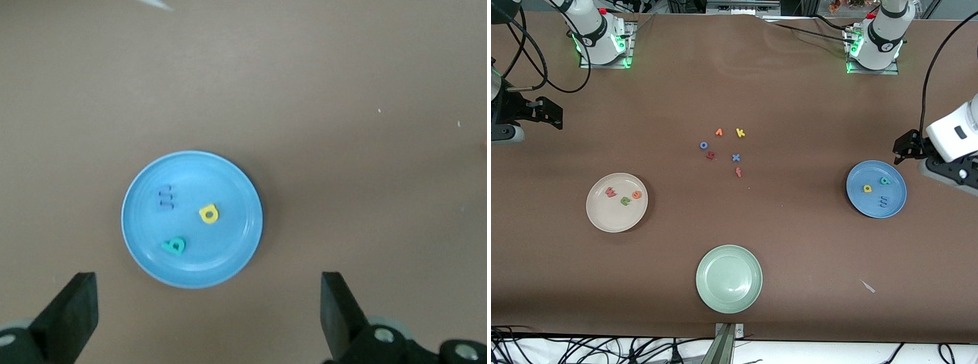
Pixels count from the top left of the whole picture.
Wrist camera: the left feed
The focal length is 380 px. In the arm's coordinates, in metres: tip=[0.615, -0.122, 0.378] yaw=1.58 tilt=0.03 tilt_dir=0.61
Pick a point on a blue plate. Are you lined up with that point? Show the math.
Blue plate: at (223, 252)
Going straight down, the gripper lands at: (222, 149)
Gap right in the picture ≈ -0.001 m
Gap up in the picture ≈ -0.151 m
Picture right, in the arm's axes = (cos(yaw), sin(yaw)) = (cos(1.58), sin(1.58)) = (-0.009, 1.000)
Picture up, in the arm's axes = (-sin(yaw), cos(yaw)) = (-1.000, -0.009)
Move = gap right · picture right + gap up · picture up = -0.001 · (-0.009, 1.000) + (-0.151) · (-1.000, -0.009) = (0.151, 0.000) m
Target = tip + move = (0.615, -0.122) + (0.151, 0.000) = (0.766, -0.122) m
Length of the move = √(0.151² + 0.000²) = 0.151 m
Lined up (within 0.02 m)? 0.151 ≥ 0.02, so no
